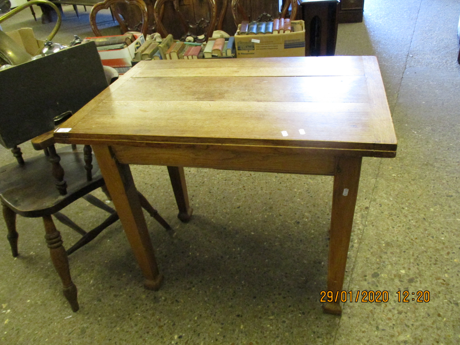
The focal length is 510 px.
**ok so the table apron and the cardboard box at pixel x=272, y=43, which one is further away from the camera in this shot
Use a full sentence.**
Of the table apron and the cardboard box at pixel x=272, y=43, the more remote from the camera is the cardboard box.

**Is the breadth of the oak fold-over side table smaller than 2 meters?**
Yes.

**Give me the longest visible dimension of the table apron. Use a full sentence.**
Tip to tip, the table apron measures about 0.61 meters.

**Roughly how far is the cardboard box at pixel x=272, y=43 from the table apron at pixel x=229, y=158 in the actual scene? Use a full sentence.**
Measured in 3D, the distance from the cardboard box at pixel x=272, y=43 to the table apron at pixel x=229, y=158 is 1.59 meters.

